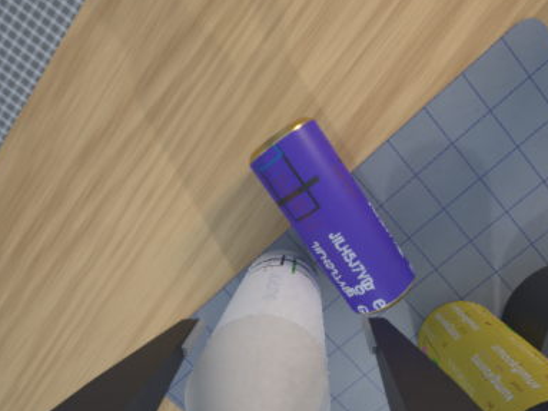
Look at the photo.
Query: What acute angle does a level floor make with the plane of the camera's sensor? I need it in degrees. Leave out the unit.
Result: 9
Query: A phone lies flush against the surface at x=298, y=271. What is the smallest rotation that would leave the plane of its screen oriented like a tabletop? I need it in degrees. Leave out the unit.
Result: 90
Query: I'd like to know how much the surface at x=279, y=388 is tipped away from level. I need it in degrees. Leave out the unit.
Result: 66
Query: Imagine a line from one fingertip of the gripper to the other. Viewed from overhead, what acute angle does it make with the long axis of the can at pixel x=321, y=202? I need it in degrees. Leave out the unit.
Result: 56
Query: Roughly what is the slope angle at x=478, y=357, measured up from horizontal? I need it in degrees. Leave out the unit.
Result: 90
